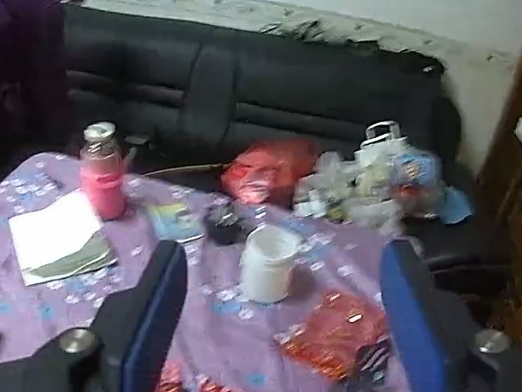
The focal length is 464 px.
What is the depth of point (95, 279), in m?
0.718
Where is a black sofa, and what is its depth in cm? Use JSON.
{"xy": [257, 85], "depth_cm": 176.3}
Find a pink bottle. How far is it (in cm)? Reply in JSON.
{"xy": [104, 174], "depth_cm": 80.6}
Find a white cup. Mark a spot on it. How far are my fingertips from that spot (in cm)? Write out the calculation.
Where the fingertips would meet: at (283, 258), depth: about 12.9 cm
White cup: at (267, 262), depth: about 70.8 cm
Ahead = object depth - fingertip depth = 70.8 - 12.9 = 57.9 cm
Right of the fingertips: about -2.2 cm
Down from the fingertips: about 16.8 cm
Straight-line distance = sqrt(ahead^2 + right^2 + down^2) = sqrt(57.9^2 + (-2.2)^2 + 16.8^2) = 60.3 cm
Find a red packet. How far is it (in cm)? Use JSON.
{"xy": [336, 327], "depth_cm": 70.2}
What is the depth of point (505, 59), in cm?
187.6
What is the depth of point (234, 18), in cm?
191.6
